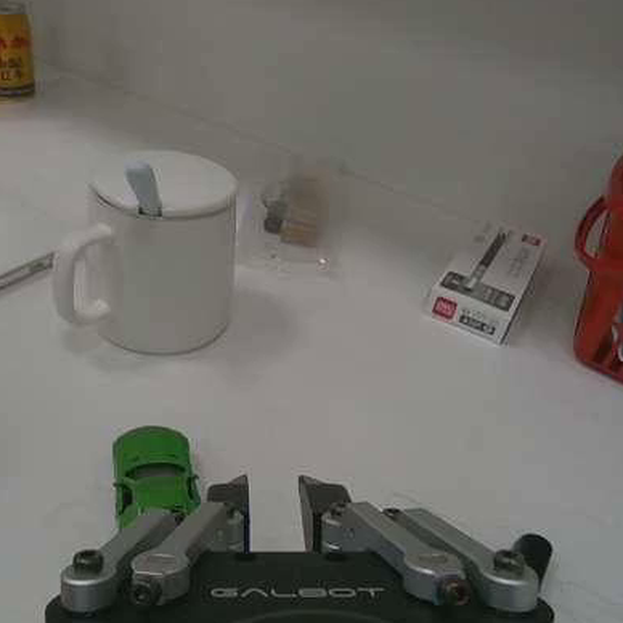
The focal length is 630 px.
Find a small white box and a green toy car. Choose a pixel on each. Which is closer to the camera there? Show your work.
Small white box: pixel (479, 293), depth ≈ 44.5 cm
Green toy car: pixel (153, 472), depth ≈ 28.2 cm
Compare the depths: 28.2 < 44.5
Closer to the camera: green toy car
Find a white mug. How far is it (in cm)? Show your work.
Location: (161, 268)
Edge pixels: (59, 248), (232, 254)
Size in the image = √((232 - 59)² + (254 - 248)²) = 173 px
Actual size ≈ 10.0 cm
Depth = focal length · actual size / size in the image = 630 · 10.0 / 173 = 36.4 cm
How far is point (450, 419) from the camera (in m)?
0.37
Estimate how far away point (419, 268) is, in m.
0.51
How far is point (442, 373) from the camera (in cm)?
40.7
